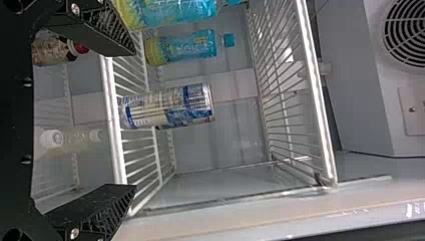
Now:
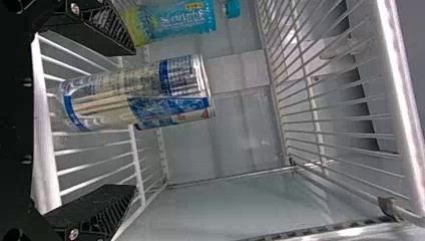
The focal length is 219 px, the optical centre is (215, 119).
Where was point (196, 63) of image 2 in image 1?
[205, 89]
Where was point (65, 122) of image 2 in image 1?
[124, 122]
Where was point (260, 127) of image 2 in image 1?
[249, 129]
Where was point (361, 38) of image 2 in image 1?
[327, 63]
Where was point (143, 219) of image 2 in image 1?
[162, 192]
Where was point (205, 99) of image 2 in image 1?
[210, 111]
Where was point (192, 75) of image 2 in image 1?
[203, 96]
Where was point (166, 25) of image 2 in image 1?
[180, 52]
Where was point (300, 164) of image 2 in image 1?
[279, 159]
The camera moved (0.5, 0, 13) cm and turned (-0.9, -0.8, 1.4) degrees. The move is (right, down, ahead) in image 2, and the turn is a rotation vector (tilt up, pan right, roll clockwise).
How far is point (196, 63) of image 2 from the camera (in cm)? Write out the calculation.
Same point in image 1: (205, 89)
Lens distortion: small
Corrected for the turn = (205, 89) rotated by (0.9, 0.8, -1.4) degrees = (207, 86)
Parallax in y = 86 - 63 = 23 px
Pixels from centre = 86 - 119 = -33 px
Depth = (focal length * move down - pixels from centre * move ahead) / parallax = (219 * 0 - (-33) * 13) / 23 = (0 - (-429)) / 23 = 429 / 23 = 18.7 cm
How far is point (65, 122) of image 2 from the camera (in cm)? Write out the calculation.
Same point in image 1: (124, 122)
Lens distortion: small
Corrected for the turn = (124, 122) rotated by (0.9, 0.8, -1.4) degrees = (128, 121)
Parallax in x = 128 - 65 = 63 px
Pixels from centre = 128 - 215 = -87 px
Depth = (focal length * move right - pixels from centre * move ahead) / parallax = (219 * 0.5 - (-87) * 13) / 63 = (109.5 - (-1131)) / 63 = 1240.5 / 63 = 19.7 cm
